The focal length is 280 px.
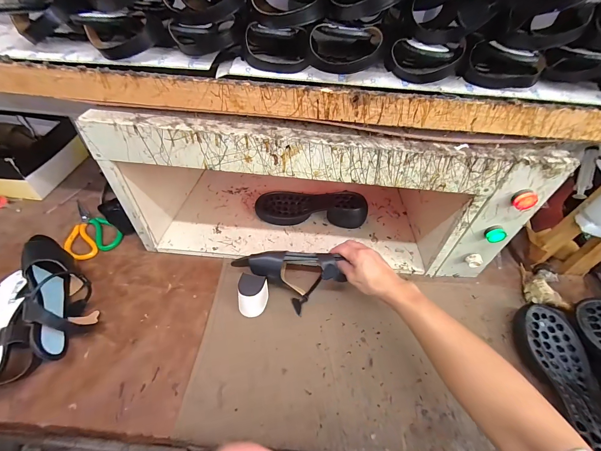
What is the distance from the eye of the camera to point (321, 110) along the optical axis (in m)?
0.367

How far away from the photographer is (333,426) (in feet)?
1.246

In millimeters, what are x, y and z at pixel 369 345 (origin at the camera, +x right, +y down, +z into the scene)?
(115, 200, 460)

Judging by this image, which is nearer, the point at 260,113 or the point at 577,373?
the point at 260,113

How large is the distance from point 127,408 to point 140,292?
18.9 cm

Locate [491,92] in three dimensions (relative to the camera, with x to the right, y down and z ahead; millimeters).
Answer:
(253, -175, 364)

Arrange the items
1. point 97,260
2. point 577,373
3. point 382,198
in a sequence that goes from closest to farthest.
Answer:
point 577,373, point 97,260, point 382,198

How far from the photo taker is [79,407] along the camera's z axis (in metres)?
0.377

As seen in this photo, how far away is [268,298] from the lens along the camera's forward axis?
0.495 m

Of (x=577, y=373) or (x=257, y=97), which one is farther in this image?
(x=577, y=373)

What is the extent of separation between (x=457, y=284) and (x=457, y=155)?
29.6 centimetres

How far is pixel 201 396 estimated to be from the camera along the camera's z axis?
397 millimetres

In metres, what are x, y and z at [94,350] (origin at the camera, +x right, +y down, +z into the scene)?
(-0.325, 0.197, 0.433)

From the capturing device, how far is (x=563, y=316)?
18.55 inches

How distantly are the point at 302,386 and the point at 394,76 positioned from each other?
18.14 inches

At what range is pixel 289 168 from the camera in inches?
15.77

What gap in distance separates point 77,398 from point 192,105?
1.442 feet

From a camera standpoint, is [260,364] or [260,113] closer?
[260,113]

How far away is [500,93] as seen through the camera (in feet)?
1.181

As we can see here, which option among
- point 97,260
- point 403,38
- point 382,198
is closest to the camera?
point 403,38

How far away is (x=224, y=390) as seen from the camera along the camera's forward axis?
0.403 m

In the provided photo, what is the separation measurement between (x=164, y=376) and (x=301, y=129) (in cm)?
42.1

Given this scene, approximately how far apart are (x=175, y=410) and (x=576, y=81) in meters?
0.711
